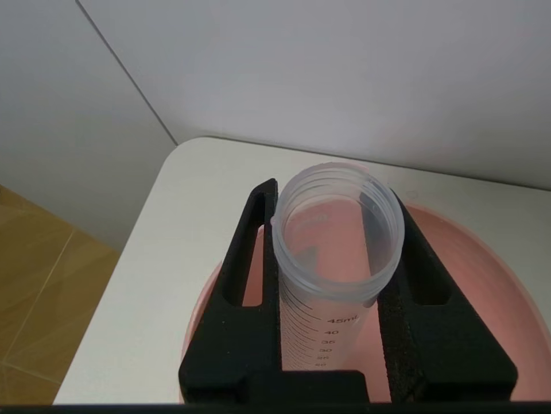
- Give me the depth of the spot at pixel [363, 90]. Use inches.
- 8.2 in
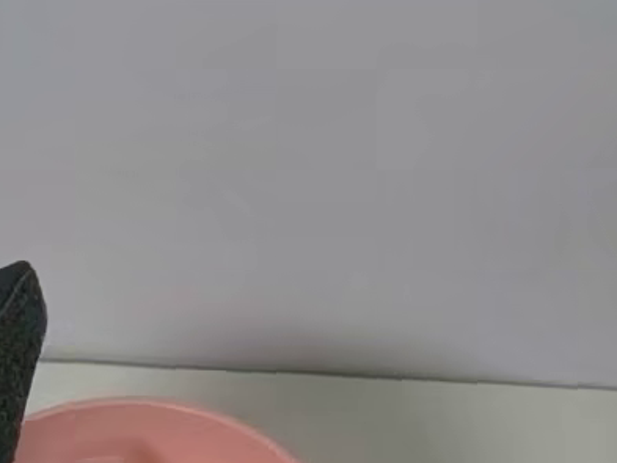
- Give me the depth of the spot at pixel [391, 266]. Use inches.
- 14.3 in
